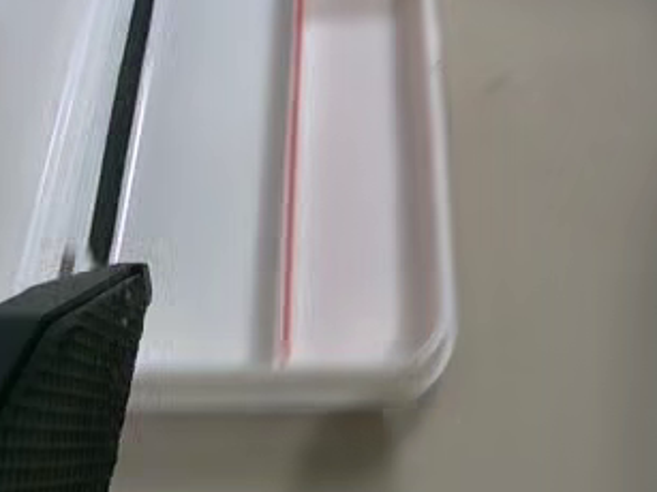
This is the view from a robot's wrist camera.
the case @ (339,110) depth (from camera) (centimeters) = 22.4
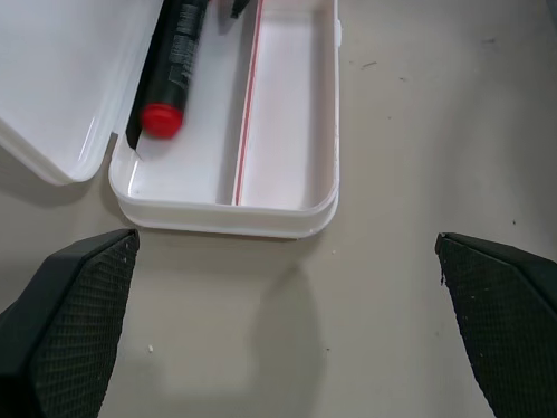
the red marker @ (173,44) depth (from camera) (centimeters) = 18.5
